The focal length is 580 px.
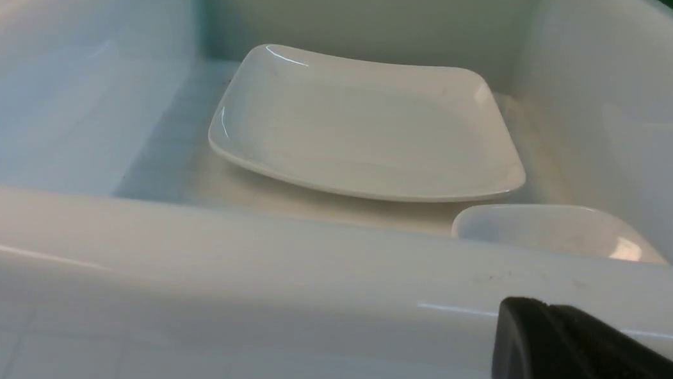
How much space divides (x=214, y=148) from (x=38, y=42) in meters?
0.157

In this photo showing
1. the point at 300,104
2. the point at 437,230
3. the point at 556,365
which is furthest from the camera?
the point at 300,104

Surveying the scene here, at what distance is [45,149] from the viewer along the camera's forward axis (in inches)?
11.86

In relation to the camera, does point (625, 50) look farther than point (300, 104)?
No

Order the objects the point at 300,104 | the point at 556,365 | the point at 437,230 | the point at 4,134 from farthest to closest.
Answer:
the point at 300,104 > the point at 437,230 > the point at 4,134 > the point at 556,365

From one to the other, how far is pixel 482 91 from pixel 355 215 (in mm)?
247

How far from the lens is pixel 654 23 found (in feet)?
1.274

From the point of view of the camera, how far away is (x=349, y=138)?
1.577 feet

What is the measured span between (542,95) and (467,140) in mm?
88

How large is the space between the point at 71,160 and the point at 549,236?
292 millimetres

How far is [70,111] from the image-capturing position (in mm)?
324

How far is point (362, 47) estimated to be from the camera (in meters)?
0.577

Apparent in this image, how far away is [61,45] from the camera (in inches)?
12.08

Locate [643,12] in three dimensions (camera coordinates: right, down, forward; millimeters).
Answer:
(210, -121, 401)

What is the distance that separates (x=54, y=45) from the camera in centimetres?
29.9

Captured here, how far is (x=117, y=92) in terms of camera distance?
384 mm

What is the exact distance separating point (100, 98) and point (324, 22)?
26.6cm

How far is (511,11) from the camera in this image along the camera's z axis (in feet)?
1.828

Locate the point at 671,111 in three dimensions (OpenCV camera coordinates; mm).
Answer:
(200, -46, 350)

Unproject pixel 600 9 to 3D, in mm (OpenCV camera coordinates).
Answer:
(204, -139, 453)

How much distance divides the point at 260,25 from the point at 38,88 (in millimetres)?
306

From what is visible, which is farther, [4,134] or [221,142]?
[221,142]
